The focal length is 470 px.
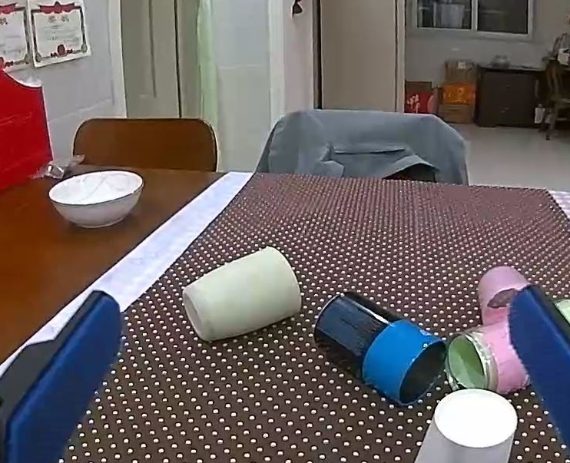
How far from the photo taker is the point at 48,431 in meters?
0.08

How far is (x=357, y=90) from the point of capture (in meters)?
3.88

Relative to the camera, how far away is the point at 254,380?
42.4cm

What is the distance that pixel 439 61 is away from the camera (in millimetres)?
4658

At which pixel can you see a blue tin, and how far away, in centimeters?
(380,346), 37.6 centimeters

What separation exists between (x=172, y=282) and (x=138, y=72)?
2.13m

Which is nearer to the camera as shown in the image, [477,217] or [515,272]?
[515,272]

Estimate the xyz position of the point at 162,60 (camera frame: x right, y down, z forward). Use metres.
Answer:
(-0.679, -0.911, 2.390)

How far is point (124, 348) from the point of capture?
45.9 cm

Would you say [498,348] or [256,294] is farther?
[256,294]

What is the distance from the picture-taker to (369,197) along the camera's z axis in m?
0.83

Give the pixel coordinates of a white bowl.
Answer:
(96, 196)

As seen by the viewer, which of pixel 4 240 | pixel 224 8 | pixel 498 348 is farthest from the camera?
pixel 224 8

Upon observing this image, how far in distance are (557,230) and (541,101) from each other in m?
4.27

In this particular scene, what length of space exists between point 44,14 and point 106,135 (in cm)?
45.2

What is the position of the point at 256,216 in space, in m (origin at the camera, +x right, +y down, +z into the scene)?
(-0.046, -0.023, 0.771)

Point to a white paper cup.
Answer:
(461, 461)

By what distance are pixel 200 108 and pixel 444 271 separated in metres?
2.18

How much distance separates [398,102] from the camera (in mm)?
3830

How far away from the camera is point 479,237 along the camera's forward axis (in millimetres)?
666

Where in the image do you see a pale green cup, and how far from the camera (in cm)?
[242,292], 45.9 cm
